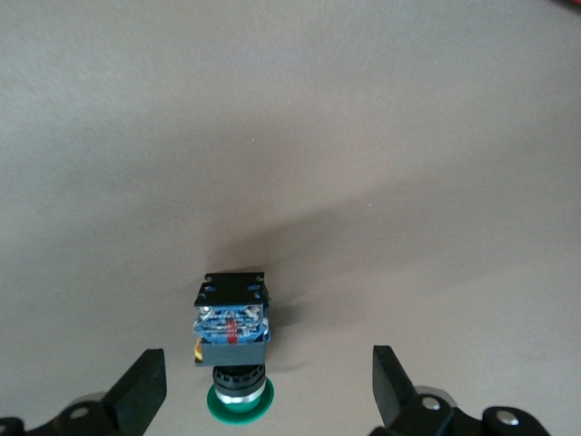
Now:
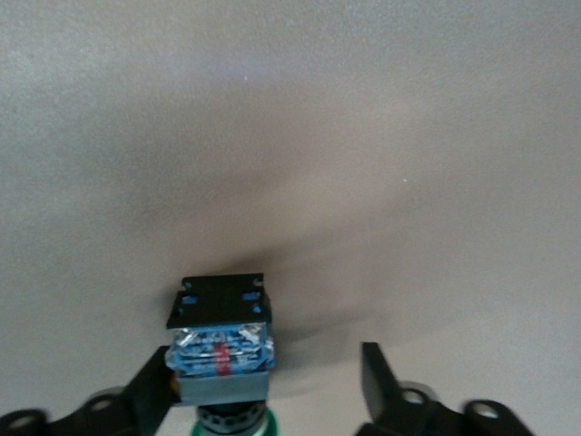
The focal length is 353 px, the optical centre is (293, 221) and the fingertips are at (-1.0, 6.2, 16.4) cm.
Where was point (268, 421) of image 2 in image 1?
[265, 383]
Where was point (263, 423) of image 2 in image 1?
[262, 384]
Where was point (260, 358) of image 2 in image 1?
[258, 331]
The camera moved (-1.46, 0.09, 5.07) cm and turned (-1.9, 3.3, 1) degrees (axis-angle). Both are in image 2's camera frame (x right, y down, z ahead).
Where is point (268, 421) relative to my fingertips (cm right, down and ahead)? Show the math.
Match in image 1: (265, 383)
Lens distortion: small
With the camera's turn undone = (265, 383) rotated by (1.9, -3.3, -1) degrees = (248, 371)
Parallax in y = 371 - 421 = -50 px
Pixels from centre = 371 - 221 = 150 px
Depth = (focal length * move down - pixels from centre * move ahead) / parallax = (353 * 0.09 - 150 * 5.07) / (-50) = (31.77 - 760.5) / (-50) = -728.73 / (-50) = 14.6 cm
Right of the camera = (x - centre x) * depth / focal length = (268 - 293) * 14.6 / 353 = -1.0 cm
Down from the camera = (y - centre y) * depth / focal length = (421 - 221) * 14.6 / 353 = 8.3 cm
Offset = (right, down, depth) - fingertips = (-1.0, 8.3, 14.6) - (-1.0, 6.2, 16.4) = (0.0, 2.1, -1.8) cm
Between the fingers? no
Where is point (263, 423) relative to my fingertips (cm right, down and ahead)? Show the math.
Match in image 1: (262, 384)
Lens distortion: small
With the camera's turn undone = (262, 384) rotated by (1.9, -3.3, -1) degrees = (245, 372)
Parallax in y = 372 - 423 = -51 px
Pixels from centre = 372 - 221 = 151 px
Depth = (focal length * move down - pixels from centre * move ahead) / parallax = (353 * 0.09 - 151 * 5.07) / (-51) = (31.77 - 765.57) / (-51) = -733.8 / (-51) = 14.4 cm
Right of the camera = (x - centre x) * depth / focal length = (263 - 293) * 14.4 / 353 = -1.2 cm
Down from the camera = (y - centre y) * depth / focal length = (423 - 221) * 14.4 / 353 = 8.2 cm
Offset = (right, down, depth) - fingertips = (-1.2, 8.2, 14.4) - (-1.0, 6.2, 16.4) = (-0.2, 2.0, -2.0) cm
Between the fingers? no
